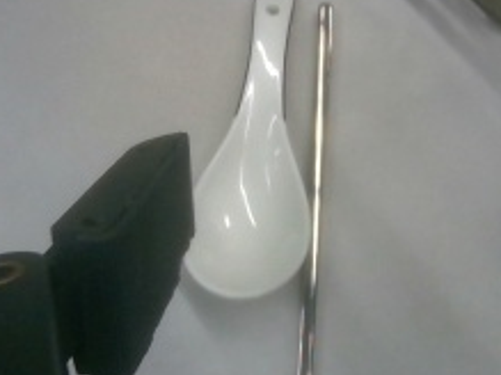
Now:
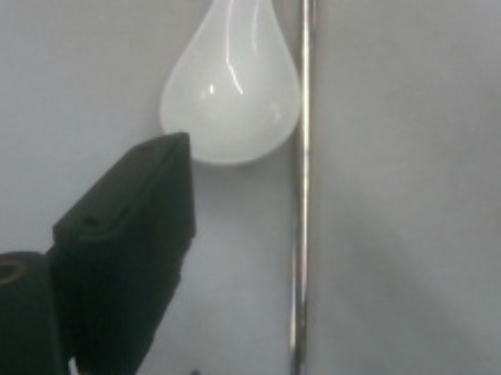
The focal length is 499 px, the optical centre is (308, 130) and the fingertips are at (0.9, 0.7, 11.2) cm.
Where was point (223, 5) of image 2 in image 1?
[241, 132]
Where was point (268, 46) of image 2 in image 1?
[282, 177]
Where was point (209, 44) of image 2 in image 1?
[226, 169]
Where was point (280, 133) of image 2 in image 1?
[291, 265]
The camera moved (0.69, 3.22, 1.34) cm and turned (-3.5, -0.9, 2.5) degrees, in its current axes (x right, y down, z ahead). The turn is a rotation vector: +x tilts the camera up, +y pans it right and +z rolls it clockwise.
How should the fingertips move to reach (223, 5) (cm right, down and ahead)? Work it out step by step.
Match in image 1: (241, 132)
Lens distortion: small
With the camera's turn undone = (241, 132) rotated by (3.5, 0.9, -2.5) degrees = (248, 104)
Parallax in y = 104 - 5 = 99 px
Pixels from centre = 104 - 130 = -26 px
Depth = (focal length · move down - pixels from centre · move ahead) / parallax = (499 · 3.22 - (-26) · 1.34) / 99 = (1606.78 - (-34.84)) / 99 = 1641.62 / 99 = 16.6 cm
Right of the camera = (x - centre x) · depth / focal length = (223 - 308) · 16.6 / 499 = -2.8 cm
Down from the camera = (y - centre y) · depth / focal length = (5 - 130) · 16.6 / 499 = -4.2 cm
Offset = (right, down, depth) - fingertips = (-2.8, -4.2, 16.6) - (0.9, 0.7, 11.2) = (-3.7, -4.9, 5.4) cm
Between the fingers? no
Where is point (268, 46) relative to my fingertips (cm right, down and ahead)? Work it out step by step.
Match in image 1: (282, 177)
Lens distortion: small
With the camera's turn undone = (282, 177) rotated by (3.5, 0.9, -2.5) degrees = (291, 147)
Parallax in y = 147 - 46 = 101 px
Pixels from centre = 147 - 130 = 17 px
Depth = (focal length · move down - pixels from centre · move ahead) / parallax = (499 · 3.22 - 17 · 1.34) / 101 = (1606.78 - 22.78) / 101 = 1584 / 101 = 15.7 cm
Right of the camera = (x - centre x) · depth / focal length = (268 - 308) · 15.7 / 499 = -1.3 cm
Down from the camera = (y - centre y) · depth / focal length = (46 - 130) · 15.7 / 499 = -2.6 cm
Offset = (right, down, depth) - fingertips = (-1.3, -2.6, 15.7) - (0.9, 0.7, 11.2) = (-2.2, -3.3, 4.5) cm
Between the fingers? no
